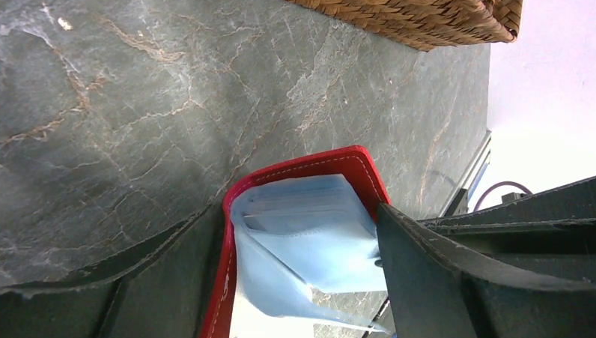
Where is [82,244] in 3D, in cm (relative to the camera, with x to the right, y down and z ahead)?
(-7.5, 2.7, 11.3)

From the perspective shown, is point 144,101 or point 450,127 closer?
point 144,101

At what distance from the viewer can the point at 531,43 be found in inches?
21.04

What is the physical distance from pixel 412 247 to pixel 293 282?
0.08 m

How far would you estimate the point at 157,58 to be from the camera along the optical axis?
0.12m

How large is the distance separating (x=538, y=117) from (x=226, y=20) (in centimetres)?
64.0

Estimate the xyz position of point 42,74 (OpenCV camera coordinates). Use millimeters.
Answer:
(-78, -29, 98)

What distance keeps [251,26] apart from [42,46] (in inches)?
3.40

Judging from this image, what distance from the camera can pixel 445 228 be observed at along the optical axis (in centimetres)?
15.0

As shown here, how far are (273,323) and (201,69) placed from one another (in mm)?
153

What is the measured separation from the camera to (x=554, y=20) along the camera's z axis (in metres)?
0.50

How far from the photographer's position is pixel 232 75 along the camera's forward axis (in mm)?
151

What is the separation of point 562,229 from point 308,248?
0.10 metres

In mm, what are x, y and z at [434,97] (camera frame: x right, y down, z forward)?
(156, -81, 368)

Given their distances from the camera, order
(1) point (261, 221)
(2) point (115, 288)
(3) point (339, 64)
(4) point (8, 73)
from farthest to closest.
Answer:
(3) point (339, 64) → (1) point (261, 221) → (4) point (8, 73) → (2) point (115, 288)

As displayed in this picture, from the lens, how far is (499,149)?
2.129 feet

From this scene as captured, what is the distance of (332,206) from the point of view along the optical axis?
0.451 feet

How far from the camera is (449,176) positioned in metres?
0.47

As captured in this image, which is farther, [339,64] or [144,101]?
[339,64]

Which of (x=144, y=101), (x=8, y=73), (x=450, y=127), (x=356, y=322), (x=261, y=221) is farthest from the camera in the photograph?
(x=450, y=127)

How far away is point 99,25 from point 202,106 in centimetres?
4.7

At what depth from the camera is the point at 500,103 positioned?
606mm
